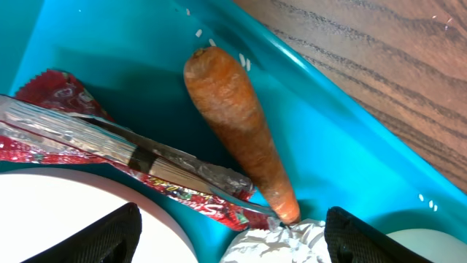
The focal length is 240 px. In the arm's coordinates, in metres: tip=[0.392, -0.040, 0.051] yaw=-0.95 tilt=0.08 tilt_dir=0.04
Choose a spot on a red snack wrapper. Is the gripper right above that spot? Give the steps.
Red snack wrapper: at (201, 185)
Where the gripper would land: (229, 180)
Error right in the image ≈ -0.013 m
Error up in the image ≈ 0.008 m, after correcting for the viewing angle (in raw pixels, the point is below the landing spot)
Image right, in the arm's axes = (cos(yaw), sin(yaw)) = (cos(-0.95), sin(-0.95)) = (0.582, -0.813)
Image up, in the arm's axes = (-sin(yaw), cos(yaw)) = (0.813, 0.582)
Move = error right * image right + error up * image up = -0.013 * (0.582, -0.813) + 0.008 * (0.813, 0.582) = (-0.001, 0.015) m
Goal = tip + move = (0.392, -0.040) + (-0.001, 0.015) = (0.391, -0.025) m
Distance to move = sqrt((-0.001)^2 + 0.015^2) = 0.015 m
Lined up (within 0.02 m)? 0.015 < 0.02, so yes
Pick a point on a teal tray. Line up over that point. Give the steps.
Teal tray: at (124, 42)
Where the gripper would land: (229, 180)
Error right in the image ≈ -0.054 m
Error up in the image ≈ 0.064 m
Image right, in the arm's axes = (cos(yaw), sin(yaw)) = (cos(-0.95), sin(-0.95)) = (0.582, -0.813)
Image up, in the arm's axes = (-sin(yaw), cos(yaw)) = (0.813, 0.582)
Move = error right * image right + error up * image up = -0.054 * (0.582, -0.813) + 0.064 * (0.813, 0.582) = (0.021, 0.081) m
Goal = tip + move = (0.392, -0.040) + (0.021, 0.081) = (0.413, 0.041) m
Distance to move = sqrt(0.021^2 + 0.081^2) = 0.084 m
Already lined up (within 0.02 m)? 0.084 >= 0.02, so no
